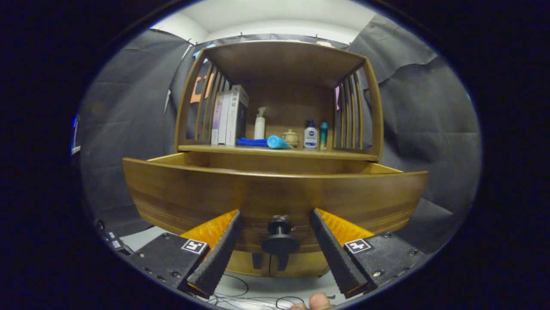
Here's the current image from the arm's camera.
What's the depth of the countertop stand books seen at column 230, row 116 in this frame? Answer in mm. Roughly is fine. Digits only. 465
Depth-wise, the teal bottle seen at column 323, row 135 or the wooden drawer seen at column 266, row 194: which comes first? wooden drawer
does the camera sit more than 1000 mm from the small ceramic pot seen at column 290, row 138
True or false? false
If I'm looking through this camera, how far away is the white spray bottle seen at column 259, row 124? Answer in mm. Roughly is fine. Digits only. 584
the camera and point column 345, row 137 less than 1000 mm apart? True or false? true
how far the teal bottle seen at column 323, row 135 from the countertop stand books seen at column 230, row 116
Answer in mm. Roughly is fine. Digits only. 420
